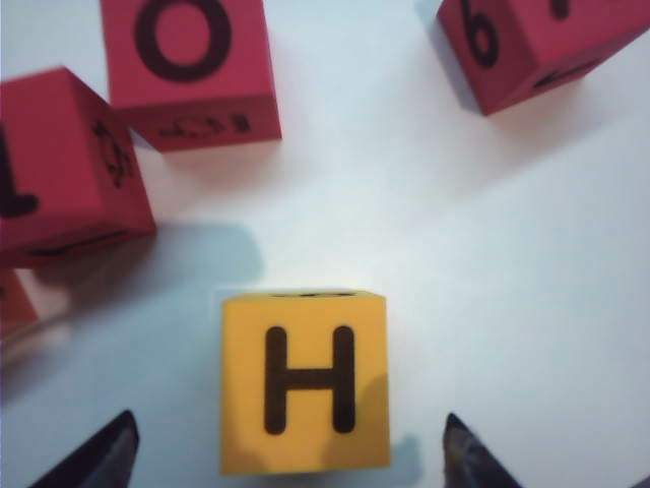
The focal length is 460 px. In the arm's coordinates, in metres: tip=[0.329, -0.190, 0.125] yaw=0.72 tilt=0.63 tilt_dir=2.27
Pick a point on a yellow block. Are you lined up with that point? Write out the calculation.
Yellow block: pixel (306, 365)
Going straight down, the gripper lands at: (298, 393)
Error right in the image ≈ 0.002 m
Error up in the image ≈ 0.008 m
Image right, in the arm's axes = (cos(yaw), sin(yaw)) = (cos(0.72), sin(0.72)) = (0.752, 0.659)
Image up, in the arm's axes = (-sin(yaw), cos(yaw)) = (-0.659, 0.752)
Move = error right × image right + error up × image up = 0.002 × (0.752, 0.659) + 0.008 × (-0.659, 0.752) = (-0.004, 0.007) m
Target = tip + move = (0.329, -0.190) + (-0.004, 0.007) = (0.325, -0.183) m
Distance to move = √((-0.004)² + 0.007²) = 0.008 m
Lined up (within 0.02 m)? 0.008 < 0.02, so yes
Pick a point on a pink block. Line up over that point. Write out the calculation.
Pink block: pixel (520, 48)
Going straight down, the gripper lands at: (298, 393)
Error right in the image ≈ 0.069 m
Error up in the image ≈ 0.112 m
Image right, in the arm's axes = (cos(yaw), sin(yaw)) = (cos(0.72), sin(0.72)) = (0.752, 0.659)
Image up, in the arm's axes = (-sin(yaw), cos(yaw)) = (-0.659, 0.752)
Move = error right × image right + error up × image up = 0.069 × (0.752, 0.659) + 0.112 × (-0.659, 0.752) = (-0.022, 0.130) m
Target = tip + move = (0.329, -0.190) + (-0.022, 0.130) = (0.307, -0.060) m
Distance to move = √((-0.022)² + 0.130²) = 0.132 m
Lined up before the move (within 0.02 m)? 0.132 ≥ 0.02, so no
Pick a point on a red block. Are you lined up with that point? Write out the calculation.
Red block: pixel (190, 75)
Going straight down, the gripper lands at: (298, 393)
Error right in the image ≈ -0.037 m
Error up in the image ≈ 0.095 m
Image right, in the arm's axes = (cos(yaw), sin(yaw)) = (cos(0.72), sin(0.72)) = (0.752, 0.659)
Image up, in the arm's axes = (-sin(yaw), cos(yaw)) = (-0.659, 0.752)
Move = error right × image right + error up × image up = -0.037 × (0.752, 0.659) + 0.095 × (-0.659, 0.752) = (-0.090, 0.047) m
Target = tip + move = (0.329, -0.190) + (-0.090, 0.047) = (0.239, -0.143) m
Distance to move = √((-0.090)² + 0.047²) = 0.102 m
Lined up (within 0.02 m)? 0.102 ≥ 0.02, so no
